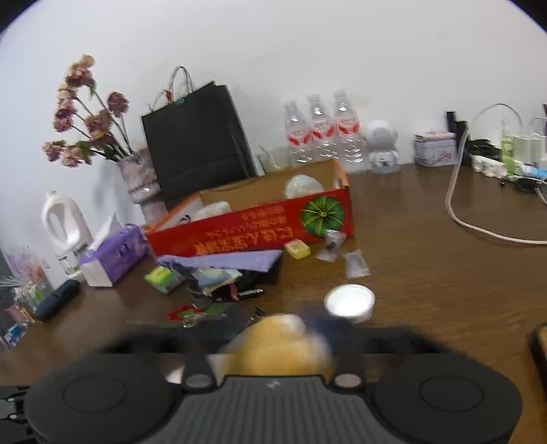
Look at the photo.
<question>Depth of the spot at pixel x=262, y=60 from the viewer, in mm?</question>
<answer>Close to 537 millimeters.</answer>
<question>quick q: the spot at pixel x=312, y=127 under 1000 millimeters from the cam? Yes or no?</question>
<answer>Yes.</answer>
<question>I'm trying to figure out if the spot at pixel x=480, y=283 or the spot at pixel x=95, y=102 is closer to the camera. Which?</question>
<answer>The spot at pixel x=480, y=283 is closer.</answer>
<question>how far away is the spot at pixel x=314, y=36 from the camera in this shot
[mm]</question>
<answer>Roughly 480 millimeters from the viewpoint.</answer>
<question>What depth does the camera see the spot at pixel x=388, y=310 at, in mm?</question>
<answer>201 millimeters from the camera.</answer>
